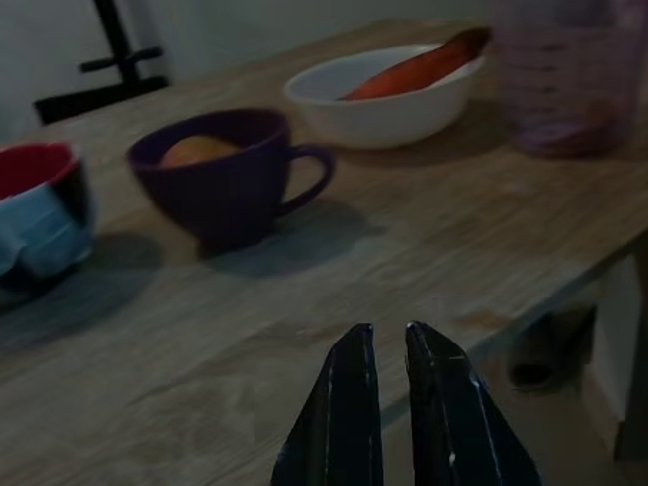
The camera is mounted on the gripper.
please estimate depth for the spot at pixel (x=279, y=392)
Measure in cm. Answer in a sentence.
It's roughly 24.2 cm from the lens.
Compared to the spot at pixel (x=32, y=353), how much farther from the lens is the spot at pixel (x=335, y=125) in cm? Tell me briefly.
By about 13.4 cm.
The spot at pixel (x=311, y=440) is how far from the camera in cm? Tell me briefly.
Maybe 7.7 cm.
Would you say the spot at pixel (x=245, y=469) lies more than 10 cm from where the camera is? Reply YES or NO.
YES.
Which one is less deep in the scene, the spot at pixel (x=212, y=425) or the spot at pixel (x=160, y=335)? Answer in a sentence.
That would be the spot at pixel (x=212, y=425).
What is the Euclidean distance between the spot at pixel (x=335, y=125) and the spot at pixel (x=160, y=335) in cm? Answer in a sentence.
It's about 21.6 cm.
